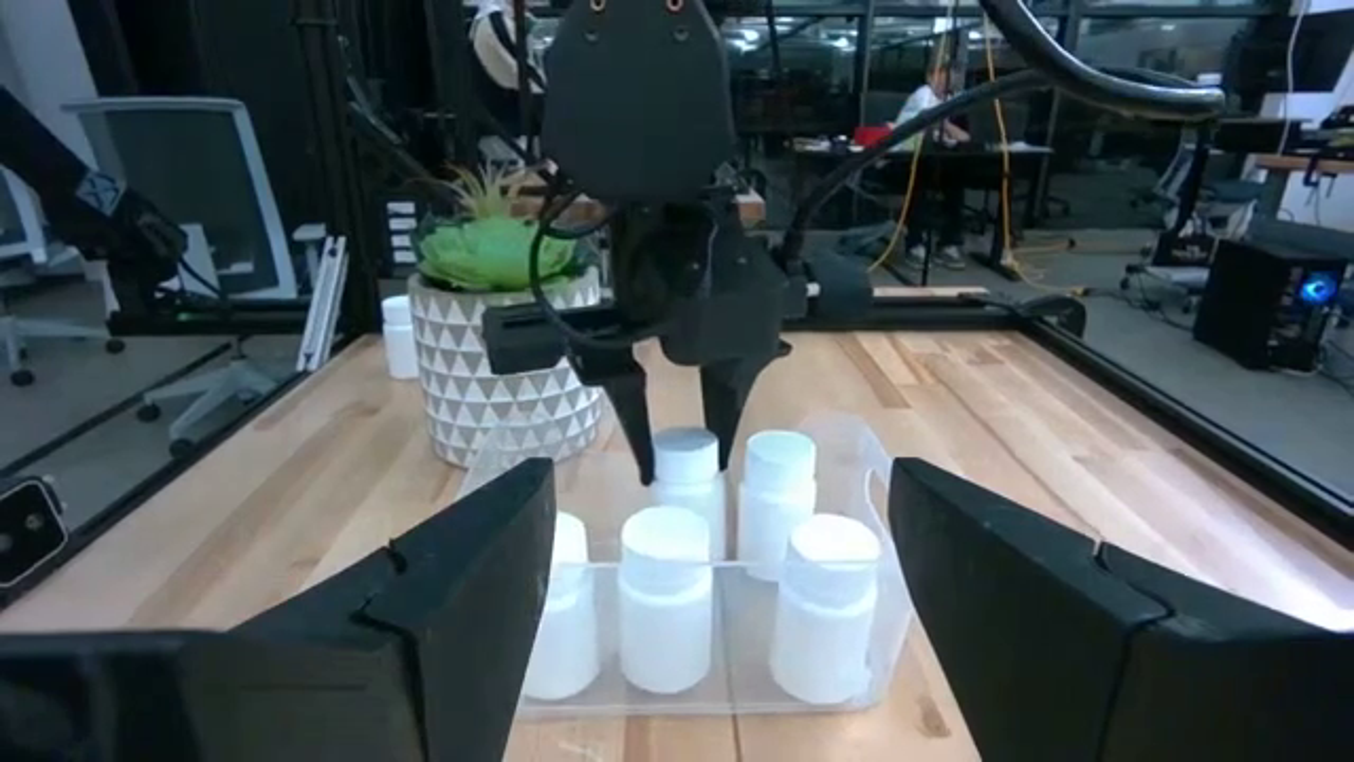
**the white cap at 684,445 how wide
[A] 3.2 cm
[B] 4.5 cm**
[A]

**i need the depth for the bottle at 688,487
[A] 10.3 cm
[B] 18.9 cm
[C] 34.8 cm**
[C]

